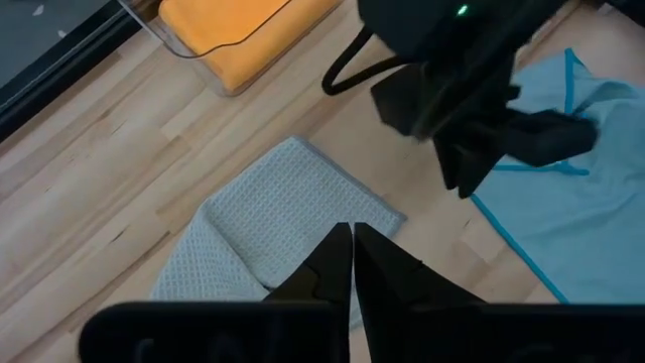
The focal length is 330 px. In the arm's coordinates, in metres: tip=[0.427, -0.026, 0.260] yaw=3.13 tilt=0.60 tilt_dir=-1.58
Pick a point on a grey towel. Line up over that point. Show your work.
Grey towel: at (260, 225)
Going straight down, the gripper lands at: (335, 261)
Gap right in the image ≈ -0.085 m
Gap up in the image ≈ 0.040 m
Image right, in the arm's axes = (cos(yaw), sin(yaw)) = (cos(3.13), sin(3.13)) = (-1.000, 0.012)
Image up, in the arm's axes = (-sin(yaw), cos(yaw)) = (-0.012, -1.000)
Move = gap right · image right + gap up · image up = -0.085 · (-1.000, 0.012) + 0.040 · (-0.012, -1.000) = (0.085, -0.041) m
New position = tip + move = (0.427, -0.026) + (0.085, -0.041) = (0.512, -0.067) m
Length of the move = √(0.085² + (-0.041)²) = 0.094 m
Already lined up (within 0.02 m)? 0.094 ≥ 0.02, so no
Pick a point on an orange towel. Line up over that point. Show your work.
Orange towel: at (212, 23)
Going straight down, the gripper lands at: (335, 261)
Gap right in the image ≈ -0.151 m
Gap up in the image ≈ 0.286 m
Image right, in the arm's axes = (cos(yaw), sin(yaw)) = (cos(3.13), sin(3.13)) = (-1.000, 0.012)
Image up, in the arm's axes = (-sin(yaw), cos(yaw)) = (-0.012, -1.000)
Move = gap right · image right + gap up · image up = -0.151 · (-1.000, 0.012) + 0.286 · (-0.012, -1.000) = (0.148, -0.288) m
New position = tip + move = (0.427, -0.026) + (0.148, -0.288) = (0.575, -0.314) m
Length of the move = √(0.148² + (-0.288)²) = 0.324 m
Already lined up (within 0.02 m)? 0.324 ≥ 0.02, so no
